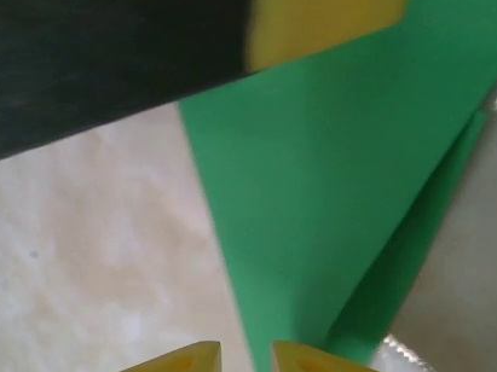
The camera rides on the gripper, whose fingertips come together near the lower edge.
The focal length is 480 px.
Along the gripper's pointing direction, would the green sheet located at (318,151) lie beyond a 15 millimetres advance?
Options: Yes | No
Yes
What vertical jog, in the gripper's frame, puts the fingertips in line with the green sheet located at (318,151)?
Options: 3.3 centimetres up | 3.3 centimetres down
3.3 centimetres up
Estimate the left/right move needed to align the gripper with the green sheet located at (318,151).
1.6 centimetres right
